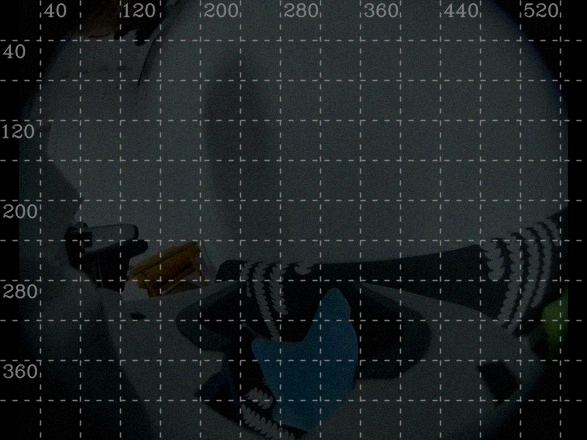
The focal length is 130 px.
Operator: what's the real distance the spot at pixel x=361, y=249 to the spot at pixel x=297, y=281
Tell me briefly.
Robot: ~15.4cm
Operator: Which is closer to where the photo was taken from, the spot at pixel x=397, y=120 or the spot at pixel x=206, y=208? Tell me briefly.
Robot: The spot at pixel x=397, y=120 is closer.
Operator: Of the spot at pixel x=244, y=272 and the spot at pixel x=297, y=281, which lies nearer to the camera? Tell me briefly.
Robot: It's the spot at pixel x=297, y=281.
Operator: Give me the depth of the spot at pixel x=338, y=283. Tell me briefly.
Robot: 23.1cm, roughly.
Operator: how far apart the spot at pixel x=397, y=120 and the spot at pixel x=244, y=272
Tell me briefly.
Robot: ~50.2cm
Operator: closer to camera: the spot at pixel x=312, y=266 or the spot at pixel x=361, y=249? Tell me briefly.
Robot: It's the spot at pixel x=361, y=249.
